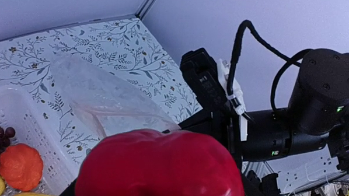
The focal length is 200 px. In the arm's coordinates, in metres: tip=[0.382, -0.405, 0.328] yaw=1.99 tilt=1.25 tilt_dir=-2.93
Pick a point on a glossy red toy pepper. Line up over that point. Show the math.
Glossy red toy pepper: pixel (159, 175)
Going straight down, the gripper lands at: (161, 173)
Offset right in the picture ≈ -0.021 m
Offset up in the picture ≈ -0.009 m
Picture right, in the arm's axes = (cos(yaw), sin(yaw)) = (cos(1.99), sin(1.99)) = (-0.407, 0.913)
Picture up, in the arm's axes = (-sin(yaw), cos(yaw)) = (-0.913, -0.407)
Move = offset right × picture right + offset up × picture up = -0.021 × (-0.407, 0.913) + (-0.009) × (-0.913, -0.407) = (0.017, -0.016) m
New position = tip + move = (0.382, -0.405) + (0.017, -0.016) = (0.399, -0.421) m
Distance to move = √(0.017² + (-0.016)²) = 0.023 m
Lined up before the move (within 0.02 m)? 0.023 ≥ 0.02, so no
